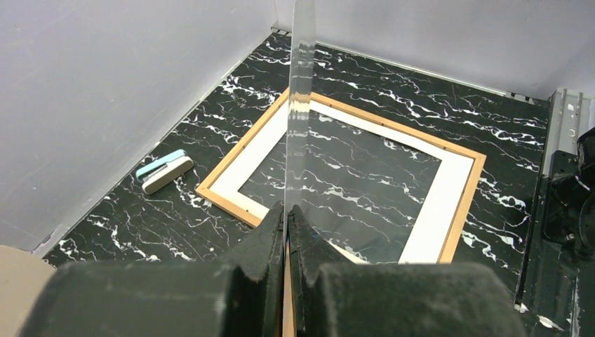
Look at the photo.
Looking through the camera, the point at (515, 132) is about 24 inches away.
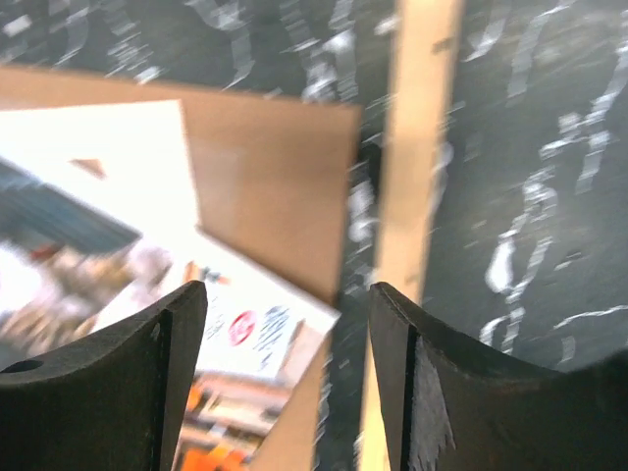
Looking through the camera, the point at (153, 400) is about 4 inches away.
